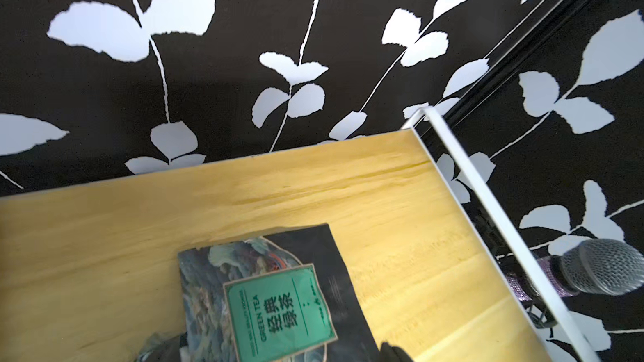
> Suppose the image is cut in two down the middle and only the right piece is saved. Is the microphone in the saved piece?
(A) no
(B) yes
(B) yes
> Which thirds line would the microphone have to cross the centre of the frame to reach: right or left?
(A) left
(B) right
(A) left
